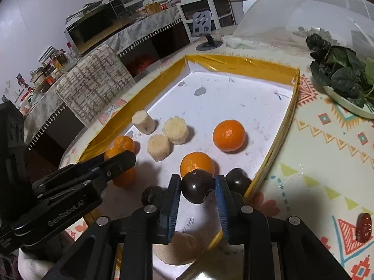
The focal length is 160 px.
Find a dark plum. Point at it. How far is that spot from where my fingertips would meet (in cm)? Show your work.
Where the fingertips would meet: pixel (197, 181), depth ≈ 12.9 cm
Dark plum: pixel (197, 186), depth ≈ 11.3 cm
Forward = object depth − fingertip depth = 11.3 − 12.9 = -1.6 cm
Right of the fingertips ≈ 0.0 cm
Down from the fingertips ≈ -0.1 cm
Total distance = √(forward² + right² + down²) = √((-1.6)² + 0.0² + (-0.1)²) = 1.6 cm
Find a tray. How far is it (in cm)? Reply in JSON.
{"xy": [250, 62], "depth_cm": 22.9}
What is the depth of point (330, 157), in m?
0.137
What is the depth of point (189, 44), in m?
0.471
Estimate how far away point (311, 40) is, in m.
0.179
